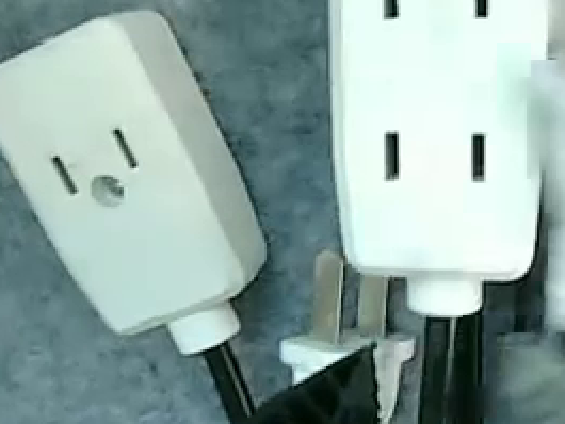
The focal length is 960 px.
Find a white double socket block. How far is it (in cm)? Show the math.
Location: (412, 99)
Opposite edges: (331, 117), (531, 117)
Span in pixels = 531 - 331 = 200 px
Real span: about 2.8 cm
Distance from the camera = focal length * real span / span in pixels = 960 * 2.8 / 200 = 13.4 cm
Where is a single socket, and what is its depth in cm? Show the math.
Location: (120, 173)
Opposite edges: (57, 36), (215, 351)
Span in pixels = sqrt((215 - 57)^2 + (351 - 36)^2) = 352 px
Real span: about 5.7 cm
Distance from the camera = focal length * real span / span in pixels = 960 * 5.7 / 352 = 15.5 cm
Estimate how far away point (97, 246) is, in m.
0.16
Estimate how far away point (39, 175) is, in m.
0.15
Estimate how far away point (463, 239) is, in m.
0.14
